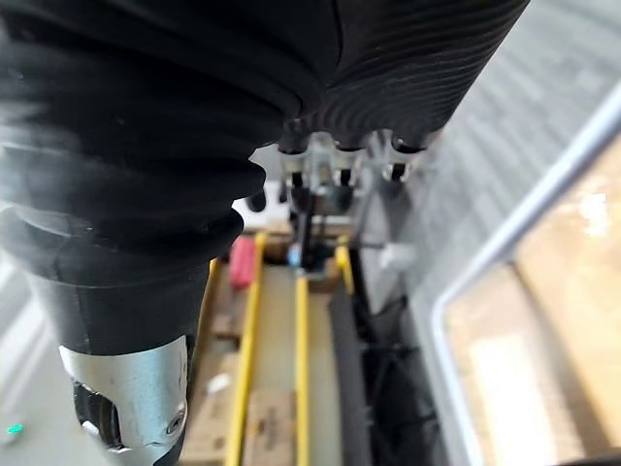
The z-distance from the camera to the spot at pixel x=97, y=377 is 0.059 m.
The camera is separated from the spot at pixel x=125, y=444 by 0.065 m.
Of the spot at pixel x=588, y=349 and the spot at pixel x=348, y=52, the one with the larger depth is the spot at pixel x=588, y=349.
The camera is separated from the spot at pixel x=439, y=30 by 0.065 m.
